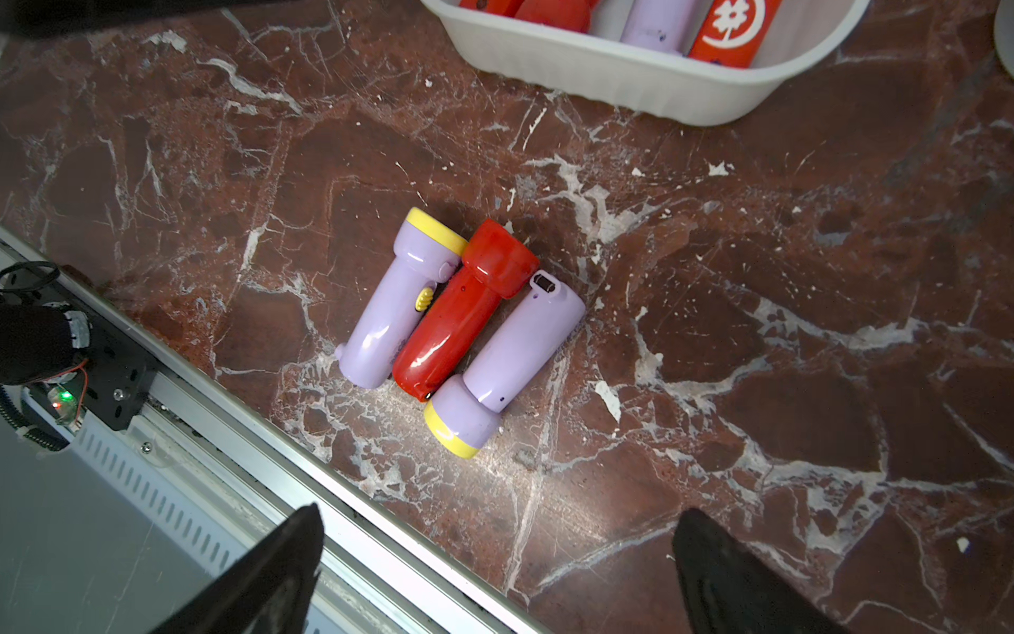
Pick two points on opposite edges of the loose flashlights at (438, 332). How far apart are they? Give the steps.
Real span ≈ 11.8 cm
Edges: (397, 383), (515, 239)
Apparent span = sqrt((515 - 397)^2 + (383 - 239)^2) = 186 px
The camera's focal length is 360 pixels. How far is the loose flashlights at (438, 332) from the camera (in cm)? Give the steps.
Depth = focal length * real span / apparent span = 360 * 11.8 / 186 = 22.8 cm
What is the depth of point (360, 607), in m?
0.27
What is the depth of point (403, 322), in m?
0.24
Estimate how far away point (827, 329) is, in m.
0.22
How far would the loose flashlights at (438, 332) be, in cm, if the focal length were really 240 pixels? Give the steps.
Depth = focal length * real span / apparent span = 240 * 11.8 / 186 = 15.2 cm
